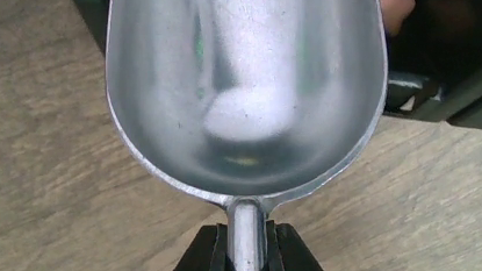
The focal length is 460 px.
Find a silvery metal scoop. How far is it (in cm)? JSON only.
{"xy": [246, 65], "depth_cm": 10.6}
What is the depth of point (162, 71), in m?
0.11
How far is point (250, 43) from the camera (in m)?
0.11
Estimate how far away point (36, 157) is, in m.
0.21
